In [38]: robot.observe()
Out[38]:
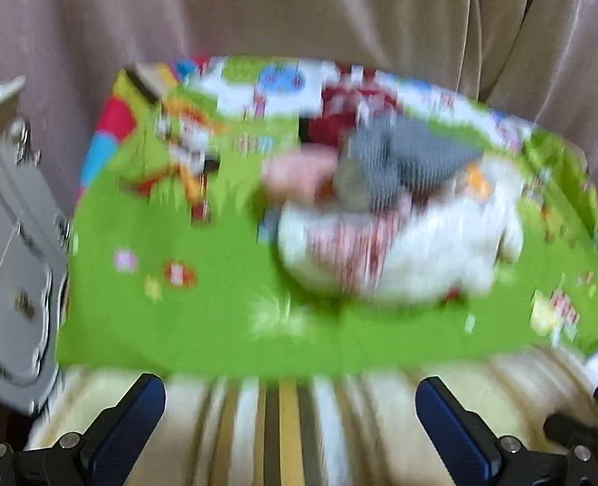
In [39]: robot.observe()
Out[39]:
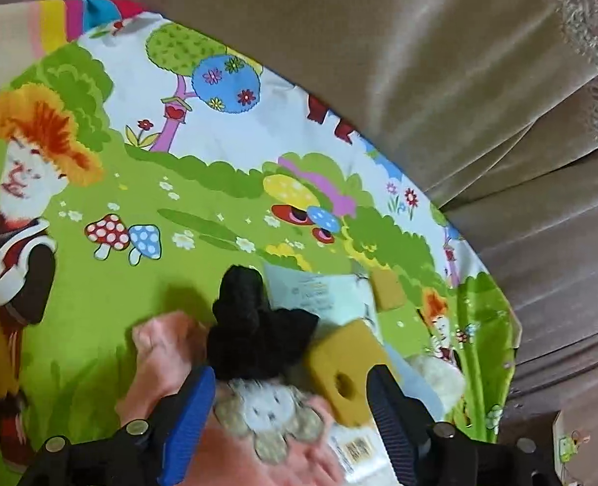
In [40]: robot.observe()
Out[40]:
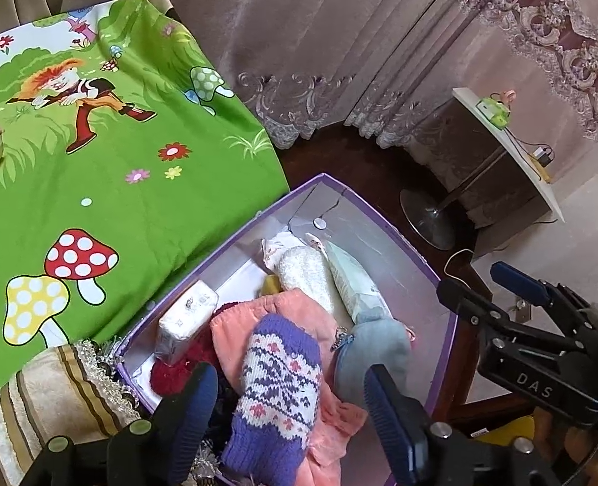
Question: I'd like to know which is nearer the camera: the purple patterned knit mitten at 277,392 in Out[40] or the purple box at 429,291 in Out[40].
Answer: the purple patterned knit mitten

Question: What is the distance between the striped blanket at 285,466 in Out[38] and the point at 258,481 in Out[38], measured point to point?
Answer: about 0.021 m

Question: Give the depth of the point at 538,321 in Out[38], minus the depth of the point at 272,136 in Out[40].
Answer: -0.935 m

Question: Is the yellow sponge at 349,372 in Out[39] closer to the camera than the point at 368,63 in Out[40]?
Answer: yes

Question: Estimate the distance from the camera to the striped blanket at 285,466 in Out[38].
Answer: about 0.157 m

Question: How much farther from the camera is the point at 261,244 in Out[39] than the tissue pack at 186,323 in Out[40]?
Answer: 0.093 m

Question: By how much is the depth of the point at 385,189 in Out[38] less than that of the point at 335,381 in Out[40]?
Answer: 0.046 m

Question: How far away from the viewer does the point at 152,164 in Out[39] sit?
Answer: about 0.263 m

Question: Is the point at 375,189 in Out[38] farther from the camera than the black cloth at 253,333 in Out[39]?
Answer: yes

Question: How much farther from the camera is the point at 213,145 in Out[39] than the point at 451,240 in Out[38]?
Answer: 0.098 m

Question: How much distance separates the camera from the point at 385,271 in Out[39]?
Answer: about 0.376 m

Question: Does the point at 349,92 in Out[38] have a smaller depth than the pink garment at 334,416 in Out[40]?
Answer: no

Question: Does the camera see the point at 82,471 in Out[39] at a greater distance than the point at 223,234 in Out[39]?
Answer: no

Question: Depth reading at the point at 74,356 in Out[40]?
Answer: about 0.145 m

